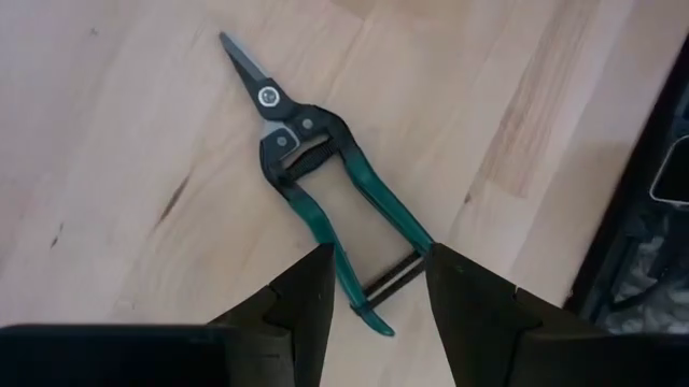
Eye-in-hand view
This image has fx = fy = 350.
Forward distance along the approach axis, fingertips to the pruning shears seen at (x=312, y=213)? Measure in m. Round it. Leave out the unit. 0.07
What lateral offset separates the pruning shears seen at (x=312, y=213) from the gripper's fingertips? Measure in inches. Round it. 1 to the left
